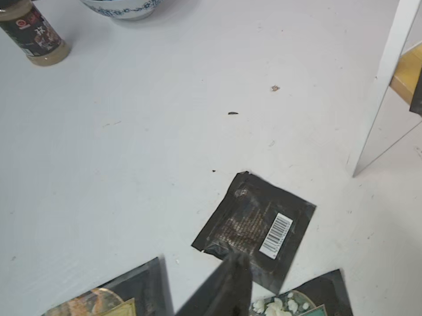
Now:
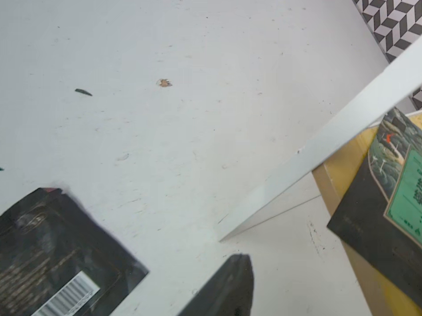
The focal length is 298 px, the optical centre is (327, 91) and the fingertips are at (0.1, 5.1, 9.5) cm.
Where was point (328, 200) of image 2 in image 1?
[404, 96]
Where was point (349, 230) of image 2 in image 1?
out of view
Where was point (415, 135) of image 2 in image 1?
out of view
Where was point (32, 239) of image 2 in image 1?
[246, 201]
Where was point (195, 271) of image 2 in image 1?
[344, 199]
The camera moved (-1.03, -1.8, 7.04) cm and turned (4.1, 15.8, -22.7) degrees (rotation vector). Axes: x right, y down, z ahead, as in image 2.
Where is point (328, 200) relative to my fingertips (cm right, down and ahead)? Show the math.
Match in image 1: (404, 96)
Lens distortion: small, but non-square pixels can throw off triangulation
Depth by eye ≈ 13.7 cm
Right of the camera ≈ 0.0 cm
Down from the camera ≈ 4.7 cm
From the fingertips = (right, down, depth) - fingertips = (0.0, 4.7, 13.7) - (0.1, 5.1, 9.5) = (-0.1, -0.4, 4.2) cm
Between the fingers? no
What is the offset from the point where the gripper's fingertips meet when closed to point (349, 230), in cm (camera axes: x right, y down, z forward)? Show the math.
Match in image 1: out of view, so can't triangulate
Depth by eye ≈ 11.8 cm
Right of the camera ≈ 0.9 cm
Down from the camera ≈ 5.1 cm
From the fingertips = (right, down, depth) - fingertips = (0.9, 5.1, 11.8) - (0.1, 5.1, 9.5) = (0.8, 0.0, 2.3) cm
Between the fingers? no
